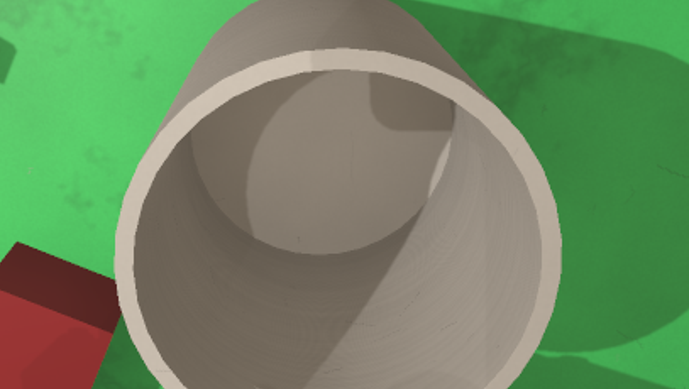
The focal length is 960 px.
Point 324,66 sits 141 mm from the camera.
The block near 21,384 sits 227 mm from the camera.
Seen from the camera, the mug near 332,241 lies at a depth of 246 mm.
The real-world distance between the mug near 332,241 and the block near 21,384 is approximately 85 mm.
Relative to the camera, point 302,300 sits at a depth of 218 mm.
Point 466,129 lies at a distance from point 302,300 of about 52 mm.
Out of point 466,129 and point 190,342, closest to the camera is point 190,342.
